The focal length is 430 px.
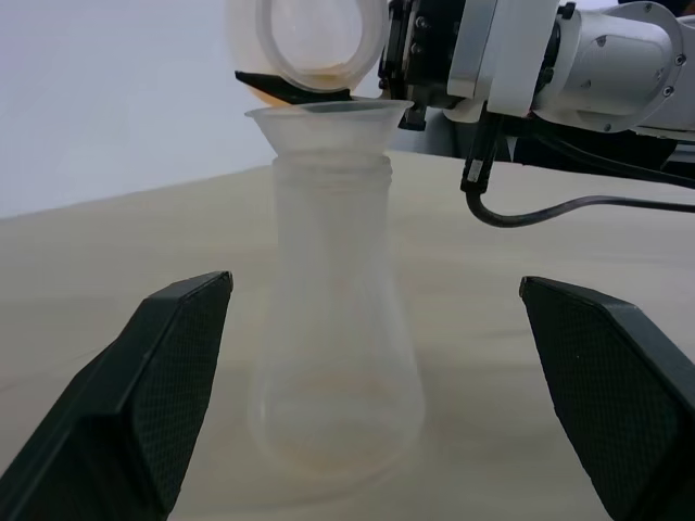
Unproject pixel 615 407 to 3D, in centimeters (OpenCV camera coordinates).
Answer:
(4.3, 2.3, 6.8)

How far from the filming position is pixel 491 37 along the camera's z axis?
0.157 metres

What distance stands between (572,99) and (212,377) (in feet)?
0.600

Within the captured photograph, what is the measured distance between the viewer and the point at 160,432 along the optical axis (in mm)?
64

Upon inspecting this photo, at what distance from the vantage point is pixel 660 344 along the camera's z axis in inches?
2.59

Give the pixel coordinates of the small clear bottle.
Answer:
(331, 326)

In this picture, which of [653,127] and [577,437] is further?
[653,127]

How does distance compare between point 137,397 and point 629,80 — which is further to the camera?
point 629,80

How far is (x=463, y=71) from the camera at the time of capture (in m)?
0.167

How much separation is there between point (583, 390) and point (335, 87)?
6.32 inches

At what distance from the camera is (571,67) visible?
0.566 ft

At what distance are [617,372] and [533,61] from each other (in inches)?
5.03

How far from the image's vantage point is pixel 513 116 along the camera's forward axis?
0.605 feet

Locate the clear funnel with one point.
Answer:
(325, 124)

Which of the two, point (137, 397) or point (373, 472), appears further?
point (373, 472)

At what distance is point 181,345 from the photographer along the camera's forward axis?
71 millimetres

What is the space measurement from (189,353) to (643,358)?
2.87 inches

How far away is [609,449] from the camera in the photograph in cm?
6.9

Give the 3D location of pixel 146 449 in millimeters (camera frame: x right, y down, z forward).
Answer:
(-29, 27, 60)
